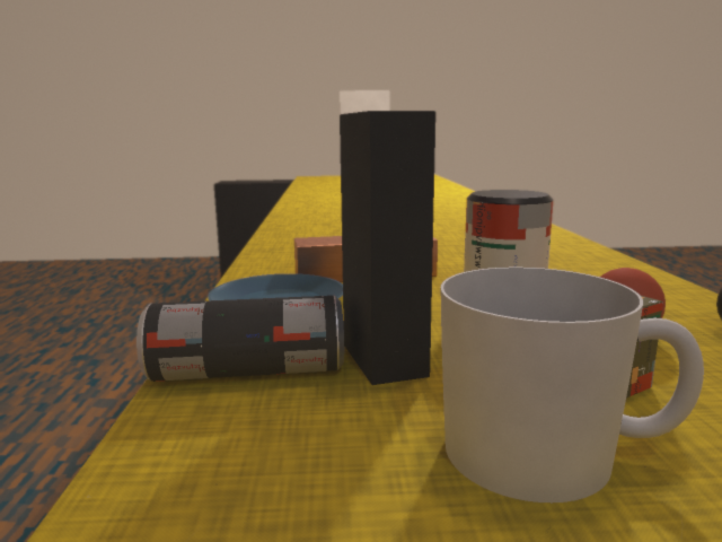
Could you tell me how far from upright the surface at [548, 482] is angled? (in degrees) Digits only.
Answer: 4
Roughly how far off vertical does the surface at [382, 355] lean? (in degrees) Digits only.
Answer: 0
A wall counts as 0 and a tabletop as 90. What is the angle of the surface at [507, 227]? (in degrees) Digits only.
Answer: 0
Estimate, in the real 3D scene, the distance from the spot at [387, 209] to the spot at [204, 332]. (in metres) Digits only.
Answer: 0.142
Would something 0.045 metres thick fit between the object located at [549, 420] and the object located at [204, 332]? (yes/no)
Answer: Yes.
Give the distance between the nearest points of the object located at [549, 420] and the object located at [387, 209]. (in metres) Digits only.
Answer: 0.051
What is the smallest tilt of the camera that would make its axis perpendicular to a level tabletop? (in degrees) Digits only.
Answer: 76
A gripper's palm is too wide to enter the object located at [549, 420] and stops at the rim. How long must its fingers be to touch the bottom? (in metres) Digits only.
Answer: 0.086
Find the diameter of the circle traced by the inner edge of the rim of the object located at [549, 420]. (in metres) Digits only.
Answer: 0.091
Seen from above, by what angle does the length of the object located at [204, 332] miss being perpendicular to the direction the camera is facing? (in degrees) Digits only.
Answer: 7
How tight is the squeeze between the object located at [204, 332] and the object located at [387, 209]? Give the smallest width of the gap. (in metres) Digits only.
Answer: 0.007
